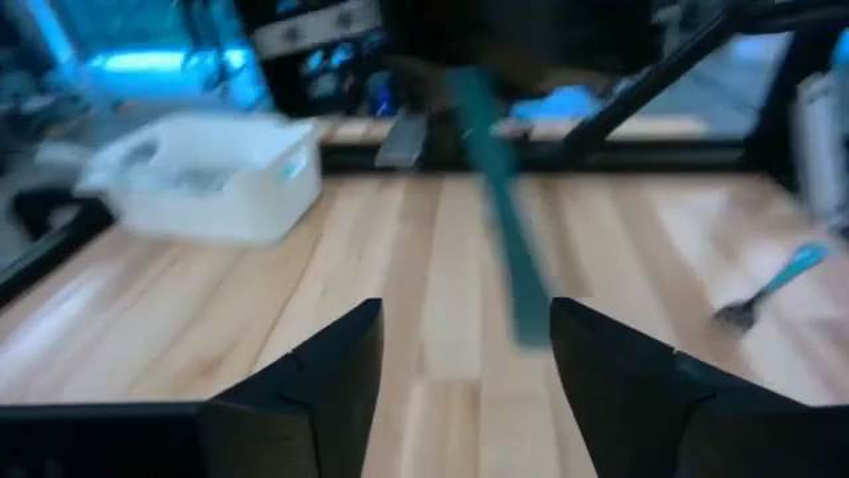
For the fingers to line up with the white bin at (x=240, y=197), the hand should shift 0.182 meters left.
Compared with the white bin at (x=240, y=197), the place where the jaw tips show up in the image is lower.
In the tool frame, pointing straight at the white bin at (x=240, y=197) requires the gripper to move down.
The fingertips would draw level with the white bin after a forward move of 0.282 meters.
